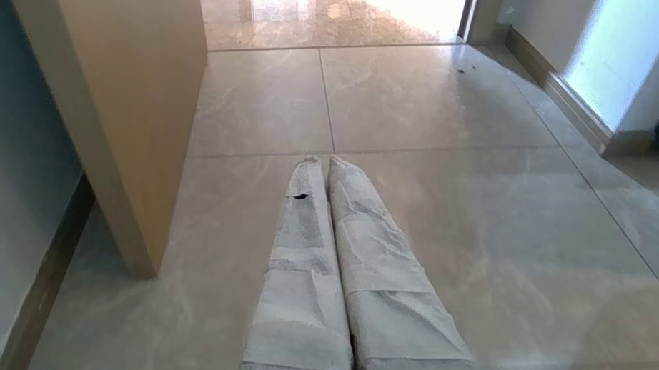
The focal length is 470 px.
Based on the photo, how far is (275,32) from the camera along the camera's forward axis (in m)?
1.813

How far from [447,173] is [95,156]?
2.757 feet

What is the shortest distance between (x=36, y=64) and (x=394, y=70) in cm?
109.4

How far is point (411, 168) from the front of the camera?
122.6 cm

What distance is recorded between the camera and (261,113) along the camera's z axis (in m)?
1.390

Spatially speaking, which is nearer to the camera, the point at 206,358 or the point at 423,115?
the point at 206,358

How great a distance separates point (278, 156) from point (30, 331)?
697 millimetres

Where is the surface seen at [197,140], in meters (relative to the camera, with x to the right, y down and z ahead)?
(-0.369, -0.125, 1.280)

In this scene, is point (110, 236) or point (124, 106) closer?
point (124, 106)

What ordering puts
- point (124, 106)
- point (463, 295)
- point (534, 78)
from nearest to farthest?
point (124, 106) → point (463, 295) → point (534, 78)

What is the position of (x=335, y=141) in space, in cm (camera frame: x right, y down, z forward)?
(1.4, -11.8, 129.9)

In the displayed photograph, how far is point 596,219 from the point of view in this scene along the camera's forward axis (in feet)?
3.665

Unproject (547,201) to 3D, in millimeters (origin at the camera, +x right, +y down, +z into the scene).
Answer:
(514, 39, 1155)

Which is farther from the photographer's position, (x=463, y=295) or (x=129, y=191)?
(x=463, y=295)

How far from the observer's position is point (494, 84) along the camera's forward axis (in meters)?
1.562

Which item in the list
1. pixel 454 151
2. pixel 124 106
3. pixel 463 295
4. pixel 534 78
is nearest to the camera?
pixel 124 106

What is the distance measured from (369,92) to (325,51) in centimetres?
30.5

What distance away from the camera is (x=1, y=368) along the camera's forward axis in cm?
69.7

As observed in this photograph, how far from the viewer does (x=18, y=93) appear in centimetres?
80.7

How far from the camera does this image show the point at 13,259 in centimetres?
76.3

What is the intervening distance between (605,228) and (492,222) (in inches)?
9.66

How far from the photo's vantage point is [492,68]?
64.76 inches

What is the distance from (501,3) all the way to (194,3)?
1041mm
